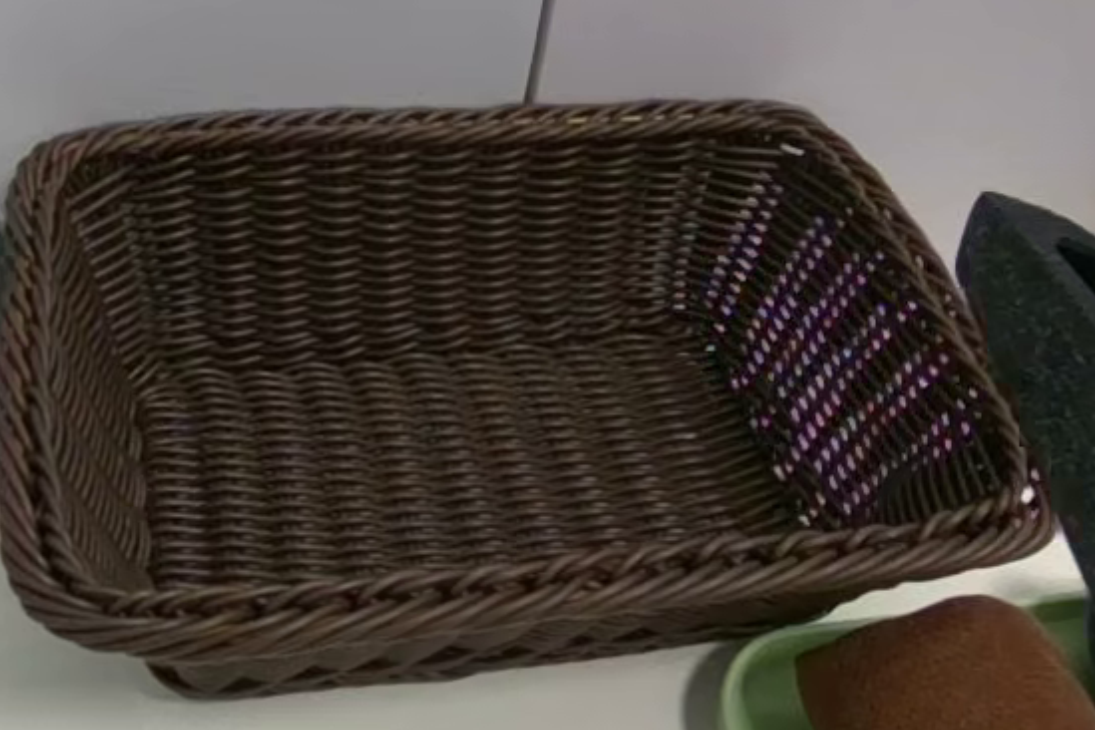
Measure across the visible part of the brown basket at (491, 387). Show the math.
Real size ≈ 18.7 cm
Edge pixels: (491, 111), (536, 661)
Apparent size = √((536 - 491)² + (661 - 111)²) = 552 px
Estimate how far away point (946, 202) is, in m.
0.54
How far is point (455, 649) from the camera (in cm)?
40.8
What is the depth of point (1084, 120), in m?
0.53
